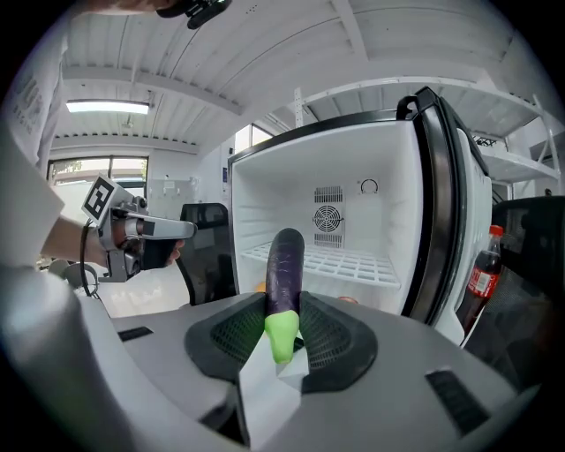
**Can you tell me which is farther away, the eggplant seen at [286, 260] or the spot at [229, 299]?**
The eggplant seen at [286, 260] is more distant.

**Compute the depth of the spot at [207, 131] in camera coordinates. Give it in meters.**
Somewhere near 2.328 meters.

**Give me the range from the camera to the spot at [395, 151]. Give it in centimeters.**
It's 18.2 centimeters away.

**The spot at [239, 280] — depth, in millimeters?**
That's 355 millimeters.

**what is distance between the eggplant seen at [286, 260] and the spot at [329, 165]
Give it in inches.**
Approximately 11.4 inches.

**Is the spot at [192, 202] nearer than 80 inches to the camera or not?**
nope

